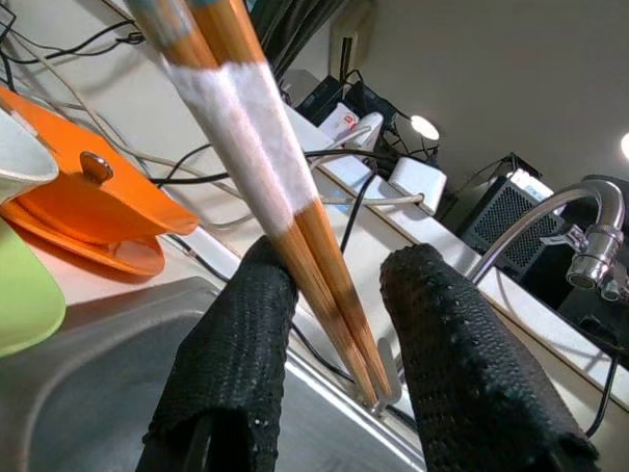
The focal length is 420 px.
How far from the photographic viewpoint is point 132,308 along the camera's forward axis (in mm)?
317

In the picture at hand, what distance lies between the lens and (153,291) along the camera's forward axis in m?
0.38

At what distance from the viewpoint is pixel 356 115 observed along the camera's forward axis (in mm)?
624

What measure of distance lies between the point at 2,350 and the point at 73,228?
177 millimetres

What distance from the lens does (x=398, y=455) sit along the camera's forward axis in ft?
1.55

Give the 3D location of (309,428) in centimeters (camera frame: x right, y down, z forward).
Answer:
(-0.6, 21.6, 46.8)

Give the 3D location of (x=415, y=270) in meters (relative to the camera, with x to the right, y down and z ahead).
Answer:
(0.021, 0.007, 0.087)

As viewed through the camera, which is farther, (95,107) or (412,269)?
(95,107)

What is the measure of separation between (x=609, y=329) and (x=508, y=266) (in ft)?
0.49

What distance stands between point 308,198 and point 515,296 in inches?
21.29

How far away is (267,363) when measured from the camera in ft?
0.21

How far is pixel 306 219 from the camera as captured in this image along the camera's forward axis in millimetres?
82

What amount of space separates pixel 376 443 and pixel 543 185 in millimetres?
477

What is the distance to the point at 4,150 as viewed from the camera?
23.2 centimetres

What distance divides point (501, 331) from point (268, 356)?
0.04 m

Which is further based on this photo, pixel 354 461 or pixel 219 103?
pixel 354 461

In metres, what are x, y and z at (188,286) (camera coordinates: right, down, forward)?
(-0.137, 0.055, 0.452)

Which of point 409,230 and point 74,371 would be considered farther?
point 409,230

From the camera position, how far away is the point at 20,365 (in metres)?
0.18

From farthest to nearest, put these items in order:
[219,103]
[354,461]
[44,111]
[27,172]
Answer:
[354,461] > [44,111] > [27,172] > [219,103]

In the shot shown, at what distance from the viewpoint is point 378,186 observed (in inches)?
21.56

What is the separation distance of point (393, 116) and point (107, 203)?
442mm

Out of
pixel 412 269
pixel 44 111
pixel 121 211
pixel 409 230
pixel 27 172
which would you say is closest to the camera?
pixel 412 269
